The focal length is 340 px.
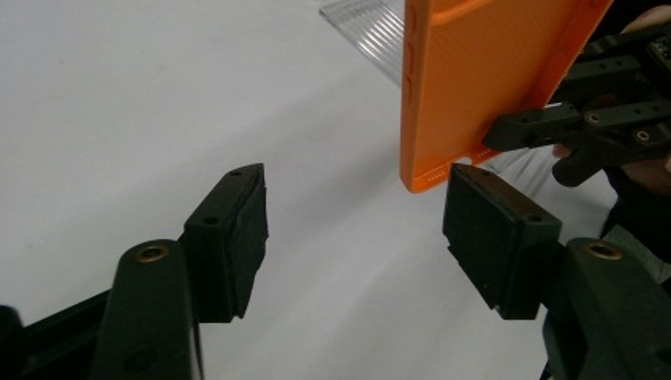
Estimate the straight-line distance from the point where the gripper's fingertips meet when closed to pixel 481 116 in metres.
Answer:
0.090

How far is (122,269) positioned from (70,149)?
204 millimetres

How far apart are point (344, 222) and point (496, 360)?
0.462 ft

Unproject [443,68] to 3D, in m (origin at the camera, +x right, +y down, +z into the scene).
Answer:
(0.039, -0.043, 0.121)

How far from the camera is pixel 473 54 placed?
122 mm

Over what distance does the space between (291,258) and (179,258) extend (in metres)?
0.162

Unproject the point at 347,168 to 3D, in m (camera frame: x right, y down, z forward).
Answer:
(0.011, -0.017, 0.276)

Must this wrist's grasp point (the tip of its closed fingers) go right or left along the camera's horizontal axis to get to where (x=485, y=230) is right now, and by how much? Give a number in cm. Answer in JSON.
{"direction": "right", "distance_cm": 2.8}

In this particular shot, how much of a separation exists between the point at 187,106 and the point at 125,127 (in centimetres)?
4.5

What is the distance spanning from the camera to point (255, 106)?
0.279 m

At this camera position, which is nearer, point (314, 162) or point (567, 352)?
point (567, 352)

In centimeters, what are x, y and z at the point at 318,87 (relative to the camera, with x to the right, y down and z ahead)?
(-1.4, -9.2, 31.1)

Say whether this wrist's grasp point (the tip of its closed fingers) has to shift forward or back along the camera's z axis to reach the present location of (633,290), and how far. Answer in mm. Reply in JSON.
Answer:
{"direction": "back", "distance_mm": 52}

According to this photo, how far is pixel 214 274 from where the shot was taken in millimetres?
73

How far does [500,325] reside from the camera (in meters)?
0.248

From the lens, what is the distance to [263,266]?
217mm

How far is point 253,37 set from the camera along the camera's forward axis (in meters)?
0.318

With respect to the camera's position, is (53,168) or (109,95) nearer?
(53,168)

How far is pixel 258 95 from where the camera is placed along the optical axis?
28.5 cm

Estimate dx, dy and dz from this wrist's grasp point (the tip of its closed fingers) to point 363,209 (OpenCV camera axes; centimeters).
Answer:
(1.2, 0.9, 14.9)

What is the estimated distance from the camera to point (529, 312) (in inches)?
3.22

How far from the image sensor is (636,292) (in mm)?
60

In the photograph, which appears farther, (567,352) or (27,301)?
(27,301)

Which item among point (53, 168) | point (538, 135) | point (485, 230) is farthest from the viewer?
point (53, 168)

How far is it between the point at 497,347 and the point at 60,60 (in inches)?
14.69

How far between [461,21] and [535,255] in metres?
0.074

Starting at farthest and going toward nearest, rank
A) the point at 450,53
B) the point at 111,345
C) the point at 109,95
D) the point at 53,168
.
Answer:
1. the point at 109,95
2. the point at 53,168
3. the point at 450,53
4. the point at 111,345
